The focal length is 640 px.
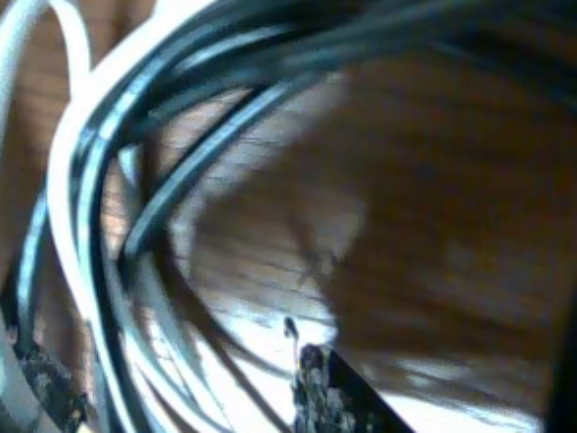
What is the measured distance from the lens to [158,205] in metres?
0.11

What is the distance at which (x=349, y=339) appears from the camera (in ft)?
0.35

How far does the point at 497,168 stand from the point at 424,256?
0.02 meters

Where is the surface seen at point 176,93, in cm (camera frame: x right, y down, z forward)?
(-1.8, -1.9, 9.8)

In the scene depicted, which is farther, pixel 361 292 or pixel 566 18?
pixel 361 292

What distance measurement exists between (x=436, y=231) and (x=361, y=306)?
0.056 ft

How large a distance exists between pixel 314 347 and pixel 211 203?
2.8 centimetres

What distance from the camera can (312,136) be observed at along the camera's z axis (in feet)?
0.32

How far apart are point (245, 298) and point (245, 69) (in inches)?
1.55

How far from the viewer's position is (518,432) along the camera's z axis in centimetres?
10.1

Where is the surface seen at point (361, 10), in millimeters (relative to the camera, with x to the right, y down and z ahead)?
(9, -28, 87)

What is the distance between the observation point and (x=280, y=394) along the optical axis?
0.11 meters

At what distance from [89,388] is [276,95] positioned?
73 mm

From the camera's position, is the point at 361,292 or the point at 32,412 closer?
the point at 32,412

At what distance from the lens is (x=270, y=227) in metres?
0.10

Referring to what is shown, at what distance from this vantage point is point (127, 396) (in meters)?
0.12

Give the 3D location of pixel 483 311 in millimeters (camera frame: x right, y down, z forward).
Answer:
(27, 13, 98)

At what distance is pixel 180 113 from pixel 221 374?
1.90 inches

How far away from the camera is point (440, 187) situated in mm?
94

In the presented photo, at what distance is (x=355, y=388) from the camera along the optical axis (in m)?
0.09

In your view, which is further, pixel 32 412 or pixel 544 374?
pixel 544 374
